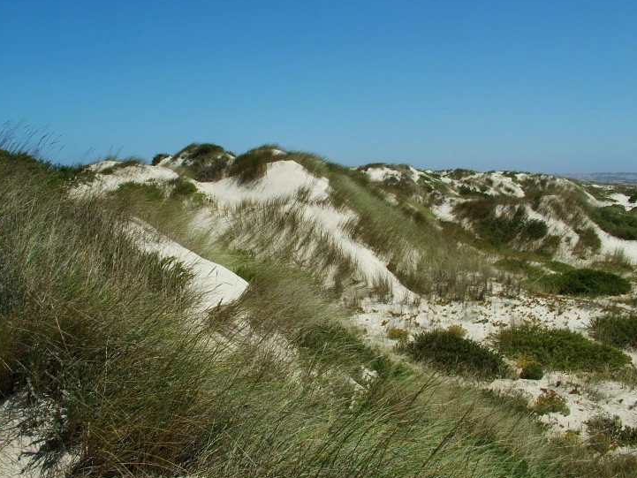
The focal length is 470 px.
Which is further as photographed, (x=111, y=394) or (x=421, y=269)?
(x=421, y=269)

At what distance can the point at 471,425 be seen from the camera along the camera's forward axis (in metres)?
4.12

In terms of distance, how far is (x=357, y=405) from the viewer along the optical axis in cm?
345

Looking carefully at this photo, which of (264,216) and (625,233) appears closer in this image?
(264,216)

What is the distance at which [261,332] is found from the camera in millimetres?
4270

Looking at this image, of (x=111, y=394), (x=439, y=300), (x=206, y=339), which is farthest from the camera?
(x=439, y=300)

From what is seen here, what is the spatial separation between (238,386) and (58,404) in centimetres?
100

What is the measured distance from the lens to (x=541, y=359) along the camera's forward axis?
791cm

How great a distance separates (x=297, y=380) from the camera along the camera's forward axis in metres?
3.57

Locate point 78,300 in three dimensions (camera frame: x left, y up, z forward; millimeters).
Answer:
(1671, -430, 3250)

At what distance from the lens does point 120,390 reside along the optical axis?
2678 mm

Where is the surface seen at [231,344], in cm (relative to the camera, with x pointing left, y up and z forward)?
(71, -86, 384)

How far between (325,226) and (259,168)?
3771 mm

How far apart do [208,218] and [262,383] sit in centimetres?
914

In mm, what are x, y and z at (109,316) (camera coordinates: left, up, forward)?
(1398, -519, 3122)

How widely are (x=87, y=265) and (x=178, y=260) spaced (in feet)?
6.09

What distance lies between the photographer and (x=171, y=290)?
4488mm

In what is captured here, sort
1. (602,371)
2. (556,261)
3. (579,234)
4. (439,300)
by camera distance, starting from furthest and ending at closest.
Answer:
(579,234)
(556,261)
(439,300)
(602,371)

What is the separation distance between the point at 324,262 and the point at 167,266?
6.15m

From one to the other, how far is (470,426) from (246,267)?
204 inches

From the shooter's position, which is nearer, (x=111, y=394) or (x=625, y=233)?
(x=111, y=394)

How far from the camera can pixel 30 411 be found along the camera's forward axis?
2.55 m

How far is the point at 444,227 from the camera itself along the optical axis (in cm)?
1973
